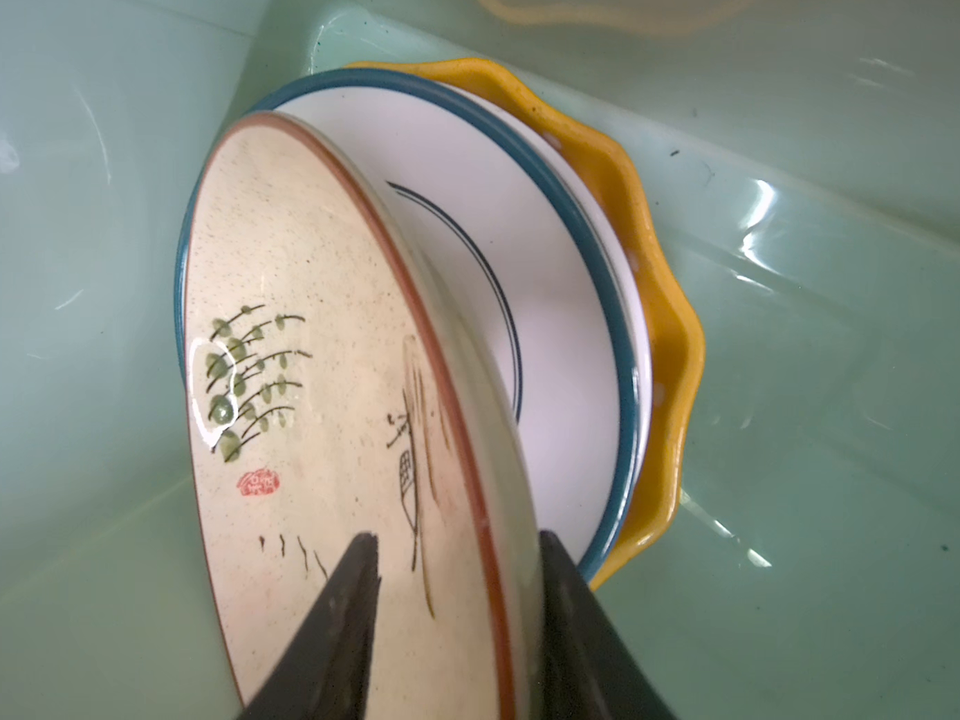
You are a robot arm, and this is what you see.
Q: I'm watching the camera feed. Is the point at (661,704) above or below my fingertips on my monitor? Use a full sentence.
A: The point at (661,704) appears below the fingertips in the photo.
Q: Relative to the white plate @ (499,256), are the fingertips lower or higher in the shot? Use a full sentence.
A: The fingertips are lower in the shot.
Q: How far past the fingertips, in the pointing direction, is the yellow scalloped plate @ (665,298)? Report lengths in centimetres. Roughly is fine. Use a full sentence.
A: Along where the gripper points, the separation between its tips and the yellow scalloped plate @ (665,298) is 5 cm.
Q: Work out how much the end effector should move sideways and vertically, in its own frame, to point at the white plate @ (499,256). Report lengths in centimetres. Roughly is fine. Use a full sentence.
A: In the gripper's frame, pointing the fingers straight at the white plate @ (499,256) calls for a shift of 1 cm right and 4 cm up.
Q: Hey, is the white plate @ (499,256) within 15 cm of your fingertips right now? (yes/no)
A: Yes.
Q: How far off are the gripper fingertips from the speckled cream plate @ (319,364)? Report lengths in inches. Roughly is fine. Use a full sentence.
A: Measured at the fingertips, my distance to the speckled cream plate @ (319,364) is 3 in.
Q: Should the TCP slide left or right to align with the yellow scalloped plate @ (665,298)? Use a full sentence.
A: To center on the yellow scalloped plate @ (665,298), the arm must translate right.
